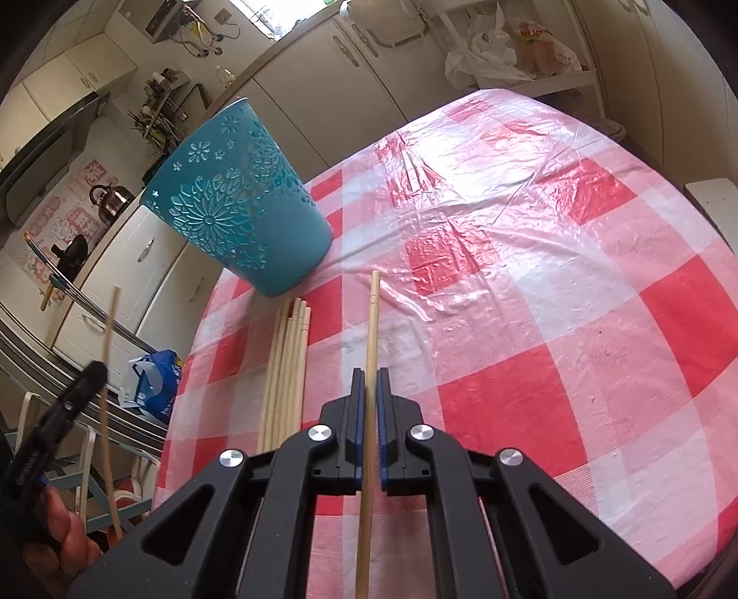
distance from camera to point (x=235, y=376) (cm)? 22.7cm.
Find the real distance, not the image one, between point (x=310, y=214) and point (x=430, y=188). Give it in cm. It's about 10.9cm.
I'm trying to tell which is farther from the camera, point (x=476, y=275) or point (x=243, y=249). It would be point (x=243, y=249).
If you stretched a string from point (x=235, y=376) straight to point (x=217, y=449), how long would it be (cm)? I get 6.9cm.
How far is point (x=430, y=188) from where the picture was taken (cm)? It's about 22.8cm away.
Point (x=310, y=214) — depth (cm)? Estimated at 24.2cm.
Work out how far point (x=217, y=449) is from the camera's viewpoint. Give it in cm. Roughly 18.4cm from the viewpoint.
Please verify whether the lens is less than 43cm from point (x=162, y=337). no
